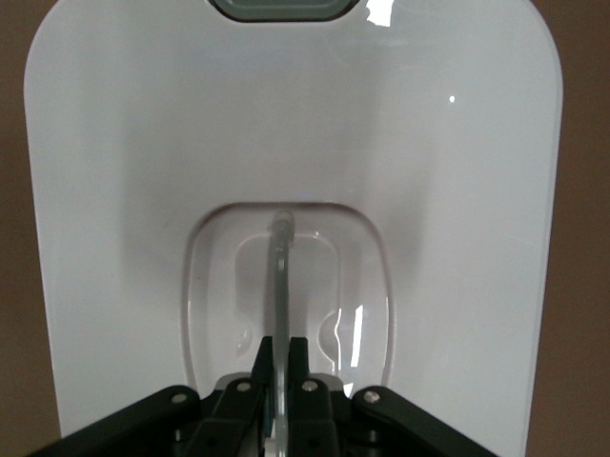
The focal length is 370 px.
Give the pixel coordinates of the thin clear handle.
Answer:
(280, 276)

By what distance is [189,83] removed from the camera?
6.43 inches

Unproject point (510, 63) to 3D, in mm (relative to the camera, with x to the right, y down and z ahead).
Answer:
(87, -73, 158)

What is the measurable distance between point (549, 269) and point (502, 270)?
0.045 metres

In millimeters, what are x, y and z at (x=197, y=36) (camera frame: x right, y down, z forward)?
(-48, -85, 159)

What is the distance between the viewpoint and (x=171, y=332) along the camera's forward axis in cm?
18.7

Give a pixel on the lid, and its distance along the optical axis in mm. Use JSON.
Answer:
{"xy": [123, 191], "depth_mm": 175}

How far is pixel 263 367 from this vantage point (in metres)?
0.134

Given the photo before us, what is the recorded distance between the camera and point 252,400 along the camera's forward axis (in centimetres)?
11.1

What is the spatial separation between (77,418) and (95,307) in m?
0.063

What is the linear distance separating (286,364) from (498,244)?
112 millimetres

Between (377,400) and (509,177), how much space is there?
118 mm

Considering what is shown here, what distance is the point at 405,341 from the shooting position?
7.20 inches

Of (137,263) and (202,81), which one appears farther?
(137,263)

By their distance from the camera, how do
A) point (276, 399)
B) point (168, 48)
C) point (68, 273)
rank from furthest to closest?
point (68, 273), point (168, 48), point (276, 399)

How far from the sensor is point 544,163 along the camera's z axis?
16.4cm

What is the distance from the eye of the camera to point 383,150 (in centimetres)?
16.8

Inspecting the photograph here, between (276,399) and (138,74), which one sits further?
(138,74)

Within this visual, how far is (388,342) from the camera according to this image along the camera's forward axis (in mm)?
184
